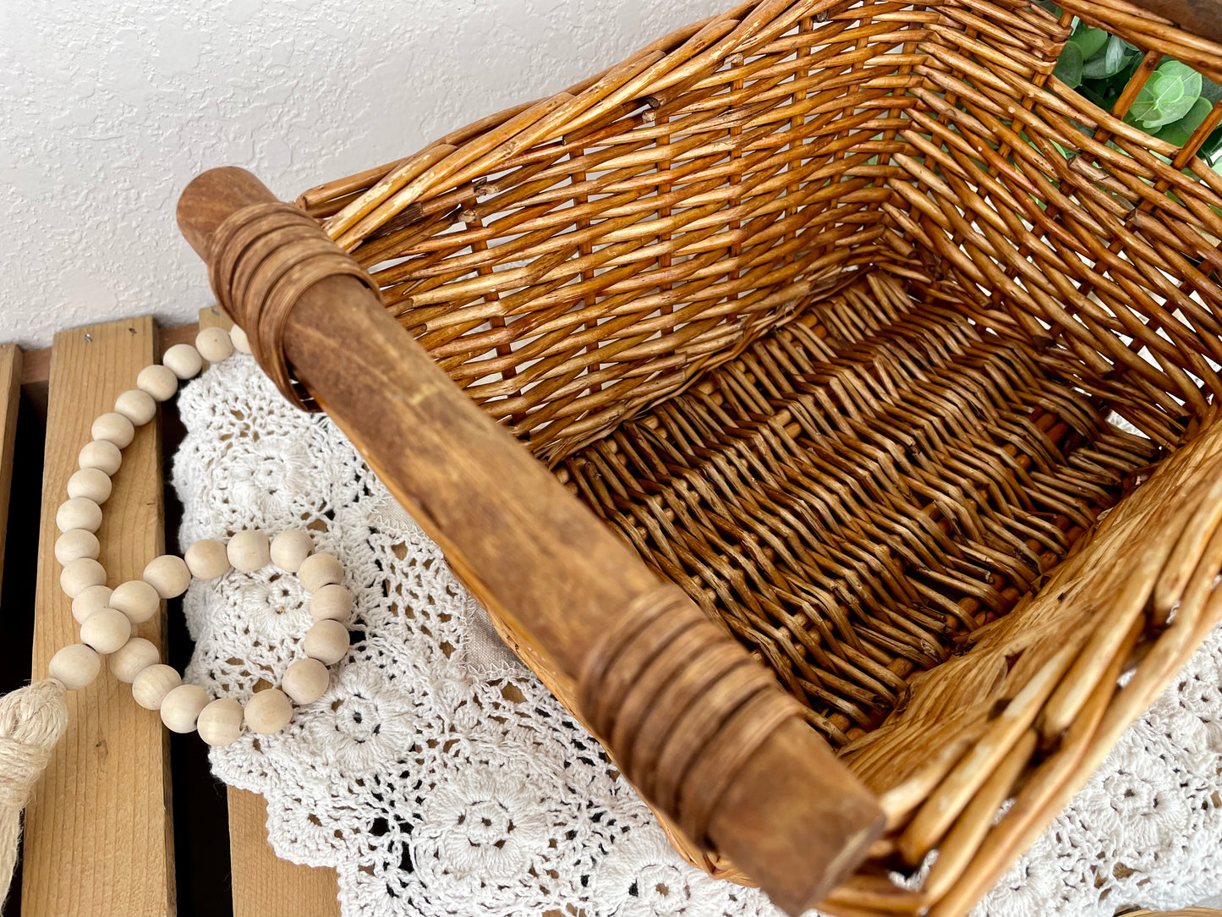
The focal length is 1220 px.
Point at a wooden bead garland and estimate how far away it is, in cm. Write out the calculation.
Location: (178, 573)
Endpoints: (115, 401), (239, 735)
Apparent span = sqrt((239 - 115)**2 + (735 - 401)**2) = 356 px
Real span ~ 12.5 cm
Distance from the camera = focal length * real span / apparent span = 1220 * 12.5 / 356 = 42.8 cm
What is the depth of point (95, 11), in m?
0.437
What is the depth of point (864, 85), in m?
0.462
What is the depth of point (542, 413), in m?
0.439
